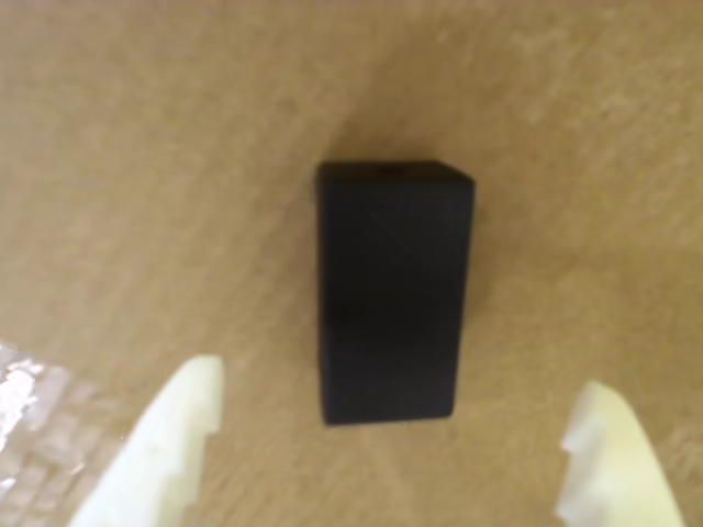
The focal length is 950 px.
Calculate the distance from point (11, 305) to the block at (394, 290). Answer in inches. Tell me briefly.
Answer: From point (11, 305) to the block at (394, 290) it is 2.5 inches.
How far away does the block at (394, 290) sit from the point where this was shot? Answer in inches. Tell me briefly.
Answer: In camera coordinates, the block at (394, 290) has a depth of 5.9 inches.
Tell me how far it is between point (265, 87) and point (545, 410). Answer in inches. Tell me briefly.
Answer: The distance of point (265, 87) from point (545, 410) is about 3.4 inches.
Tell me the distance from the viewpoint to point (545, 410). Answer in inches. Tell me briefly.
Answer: The estimated depth of point (545, 410) from the camera is 7.4 inches.
